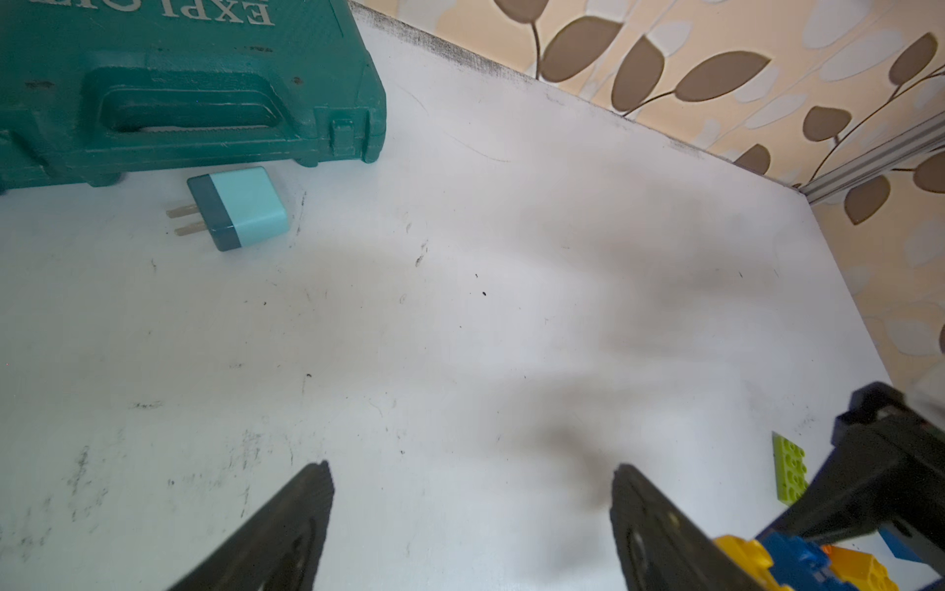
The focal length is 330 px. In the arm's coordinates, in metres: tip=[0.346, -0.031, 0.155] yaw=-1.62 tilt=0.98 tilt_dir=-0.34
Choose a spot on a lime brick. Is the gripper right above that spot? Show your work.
Lime brick: at (790, 464)
Going straight down, the gripper lands at: (384, 473)
Offset right in the picture ~ 0.423 m
Offset up in the picture ~ 0.005 m
Picture right, in the arm's axes = (cos(yaw), sin(yaw)) = (cos(-1.62), sin(-1.62)) = (-0.049, -0.999)
Picture up, in the arm's axes = (-sin(yaw), cos(yaw)) = (0.999, -0.049)
Move = offset right * picture right + offset up * picture up = 0.423 * (-0.049, -0.999) + 0.005 * (0.999, -0.049) = (-0.016, -0.423) m
New position = tip + move = (0.346, -0.031) + (-0.016, -0.423) = (0.330, -0.454) m
Length of the move = sqrt((-0.016)**2 + (-0.423)**2) = 0.423 m
Lined up (within 0.02 m)? 0.423 >= 0.02, so no
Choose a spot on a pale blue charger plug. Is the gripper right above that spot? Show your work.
Pale blue charger plug: at (238, 208)
Going straight down, the gripper lands at: (384, 473)
Offset right in the picture ~ -0.112 m
Offset up in the picture ~ 0.139 m
Picture right, in the arm's axes = (cos(yaw), sin(yaw)) = (cos(-1.62), sin(-1.62)) = (-0.049, -0.999)
Picture up, in the arm's axes = (-sin(yaw), cos(yaw)) = (0.999, -0.049)
Move = offset right * picture right + offset up * picture up = -0.112 * (-0.049, -0.999) + 0.139 * (0.999, -0.049) = (0.144, 0.105) m
New position = tip + move = (0.346, -0.031) + (0.144, 0.105) = (0.490, 0.074) m
Length of the move = sqrt(0.144**2 + 0.105**2) = 0.178 m
Lined up (within 0.02 m)? 0.178 >= 0.02, so no
